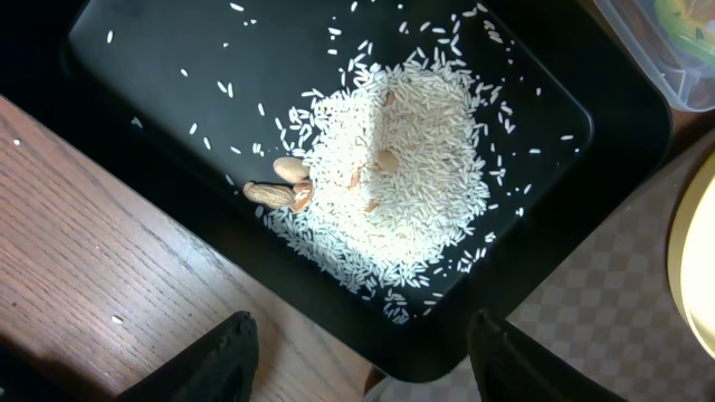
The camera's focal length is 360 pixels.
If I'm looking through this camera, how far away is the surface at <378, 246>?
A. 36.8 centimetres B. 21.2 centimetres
B
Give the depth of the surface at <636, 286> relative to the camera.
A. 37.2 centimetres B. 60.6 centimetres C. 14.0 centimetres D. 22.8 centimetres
D
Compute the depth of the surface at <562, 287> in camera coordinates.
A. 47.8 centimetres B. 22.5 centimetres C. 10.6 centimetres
B
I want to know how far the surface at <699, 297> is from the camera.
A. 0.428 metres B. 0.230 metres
B
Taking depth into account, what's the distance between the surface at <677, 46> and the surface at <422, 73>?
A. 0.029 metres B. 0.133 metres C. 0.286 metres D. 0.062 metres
B
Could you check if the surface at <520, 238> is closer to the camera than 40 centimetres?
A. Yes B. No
A
